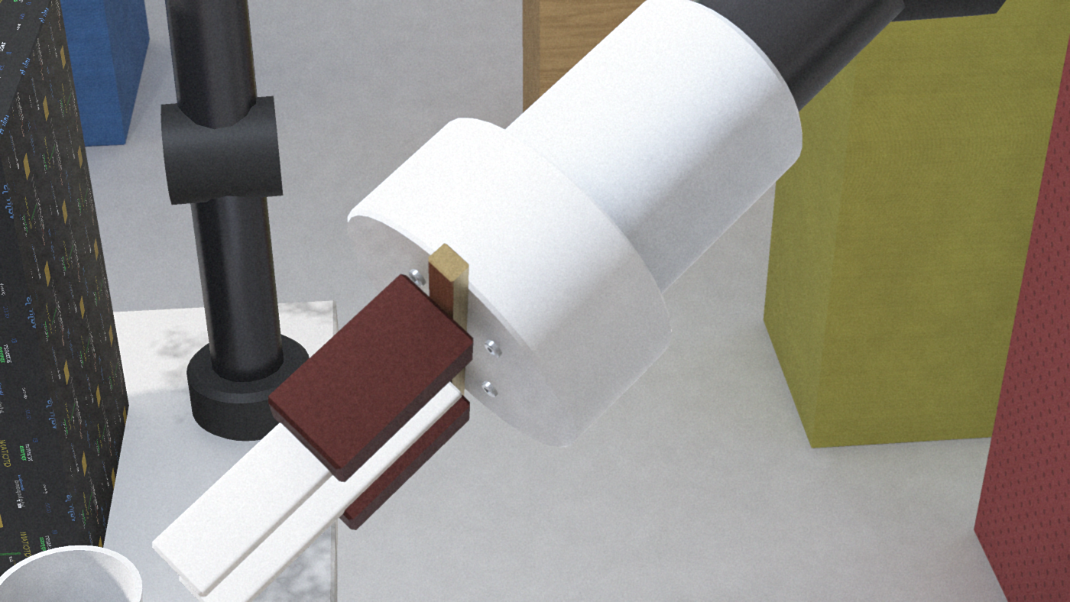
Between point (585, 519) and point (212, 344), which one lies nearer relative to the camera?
point (212, 344)

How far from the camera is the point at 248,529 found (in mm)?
384

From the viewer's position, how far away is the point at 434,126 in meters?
3.059

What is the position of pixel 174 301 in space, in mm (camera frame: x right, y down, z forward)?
(-560, 1, 2572)

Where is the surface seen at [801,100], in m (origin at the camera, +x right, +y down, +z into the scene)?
(0.072, -0.055, 0.450)

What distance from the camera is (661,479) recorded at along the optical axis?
221.4cm

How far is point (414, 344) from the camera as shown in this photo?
0.390 m

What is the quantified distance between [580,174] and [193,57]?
504mm

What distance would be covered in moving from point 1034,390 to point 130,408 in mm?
1206

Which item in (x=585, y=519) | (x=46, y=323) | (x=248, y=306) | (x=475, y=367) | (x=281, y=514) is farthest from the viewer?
(x=585, y=519)

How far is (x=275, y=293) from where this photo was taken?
3.142 ft

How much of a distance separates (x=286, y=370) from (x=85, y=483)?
0.155 m

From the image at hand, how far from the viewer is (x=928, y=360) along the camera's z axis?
86.54 inches

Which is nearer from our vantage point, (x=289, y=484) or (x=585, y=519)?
(x=289, y=484)

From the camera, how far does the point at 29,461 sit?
0.806 metres

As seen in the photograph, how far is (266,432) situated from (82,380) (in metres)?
0.136

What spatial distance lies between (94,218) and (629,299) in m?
0.589

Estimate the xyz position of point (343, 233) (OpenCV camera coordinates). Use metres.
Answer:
(-0.317, -0.112, 2.742)

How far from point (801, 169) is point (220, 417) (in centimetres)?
140.1

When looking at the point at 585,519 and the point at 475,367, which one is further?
the point at 585,519

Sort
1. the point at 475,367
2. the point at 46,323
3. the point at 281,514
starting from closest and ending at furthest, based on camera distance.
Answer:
the point at 281,514 < the point at 475,367 < the point at 46,323

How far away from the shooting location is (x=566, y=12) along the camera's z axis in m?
2.636

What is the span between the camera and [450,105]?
3131mm
